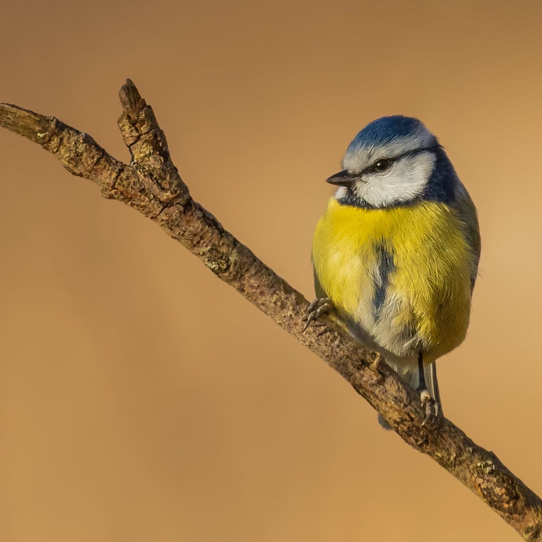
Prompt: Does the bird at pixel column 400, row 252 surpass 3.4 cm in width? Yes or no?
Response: yes

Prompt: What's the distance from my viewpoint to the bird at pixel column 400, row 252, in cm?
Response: about 30.5 cm

